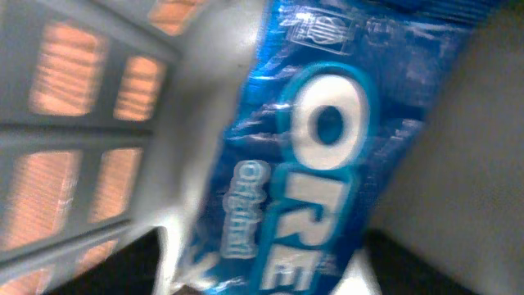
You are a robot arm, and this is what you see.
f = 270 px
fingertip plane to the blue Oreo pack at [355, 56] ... 0.7 cm
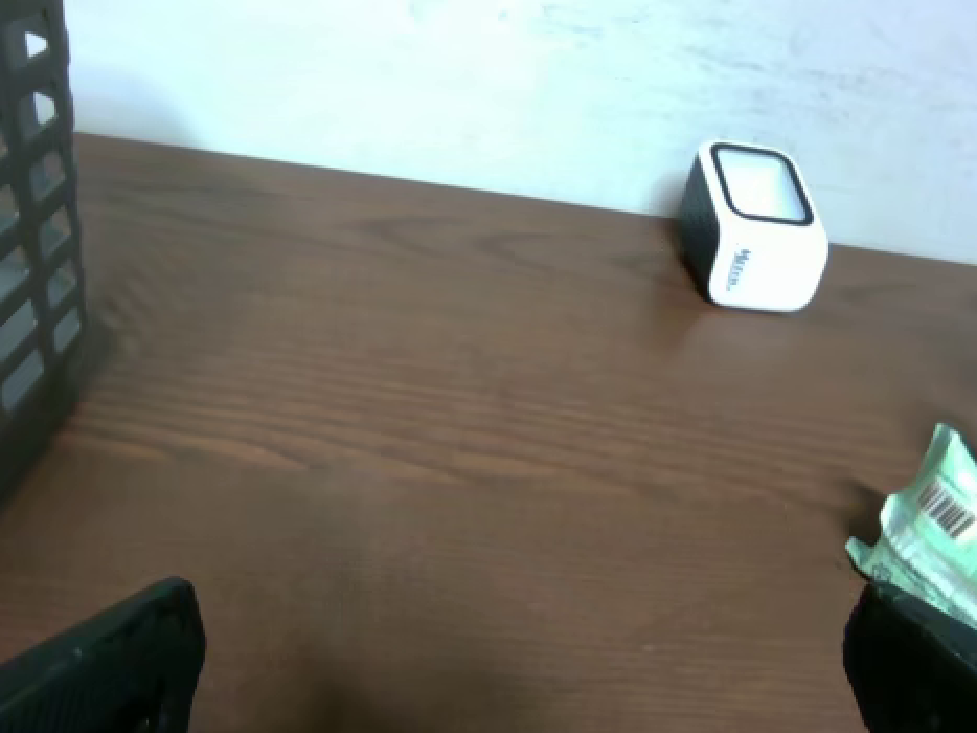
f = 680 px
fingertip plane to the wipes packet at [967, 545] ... 15.6 cm
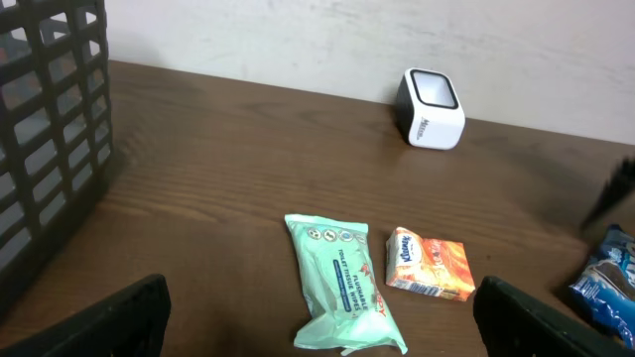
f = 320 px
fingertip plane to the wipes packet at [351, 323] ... 9.0 cm
